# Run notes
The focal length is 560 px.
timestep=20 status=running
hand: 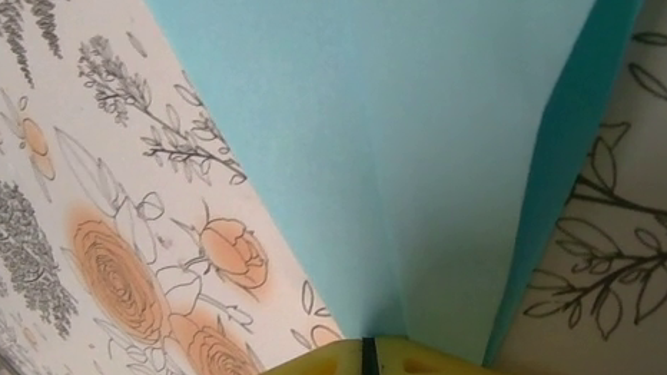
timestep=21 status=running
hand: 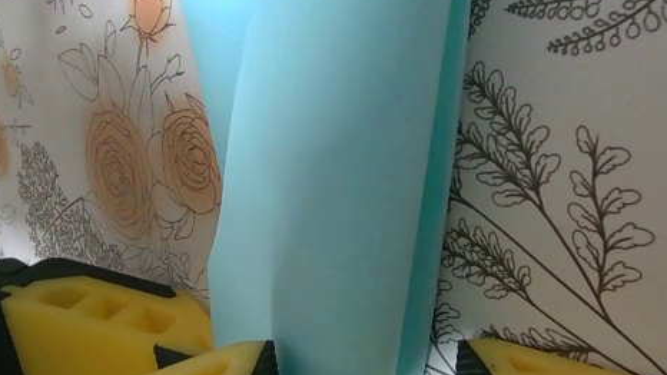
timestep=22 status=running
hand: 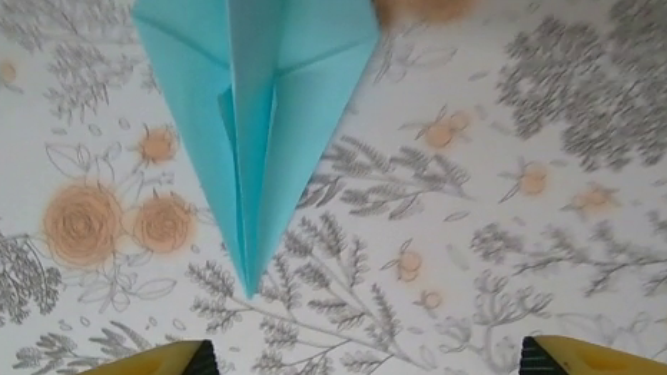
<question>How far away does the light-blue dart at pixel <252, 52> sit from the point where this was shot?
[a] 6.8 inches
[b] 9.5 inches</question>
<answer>[b]</answer>
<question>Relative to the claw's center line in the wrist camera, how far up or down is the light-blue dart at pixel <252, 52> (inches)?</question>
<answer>0.3 inches up</answer>
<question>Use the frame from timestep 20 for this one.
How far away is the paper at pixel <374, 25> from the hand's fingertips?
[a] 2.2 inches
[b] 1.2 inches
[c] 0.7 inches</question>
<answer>[a]</answer>
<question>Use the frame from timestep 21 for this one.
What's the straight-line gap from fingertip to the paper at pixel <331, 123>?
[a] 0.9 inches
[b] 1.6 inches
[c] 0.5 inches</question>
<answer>[b]</answer>
